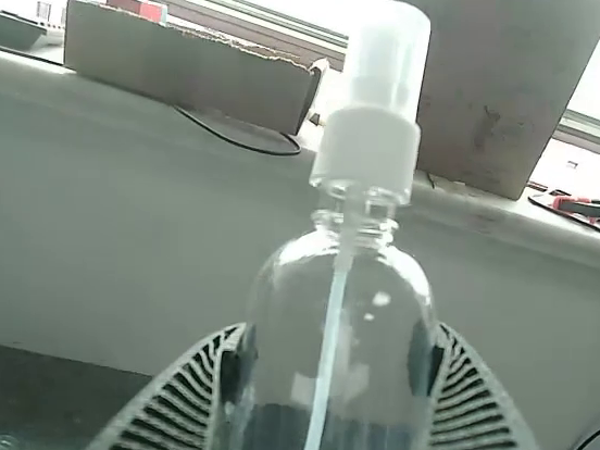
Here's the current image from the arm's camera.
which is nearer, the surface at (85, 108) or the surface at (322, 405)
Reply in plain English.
Of the surface at (85, 108) and the surface at (322, 405), the lower depth value goes to the surface at (322, 405).
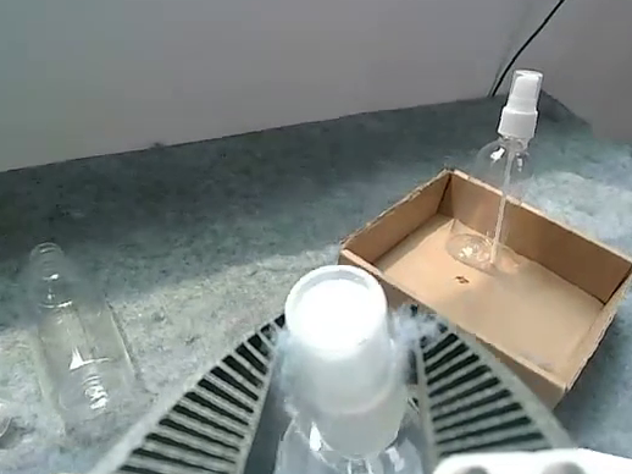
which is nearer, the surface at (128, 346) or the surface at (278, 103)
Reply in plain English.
Of the surface at (128, 346) and the surface at (278, 103), the lower depth value goes to the surface at (128, 346).
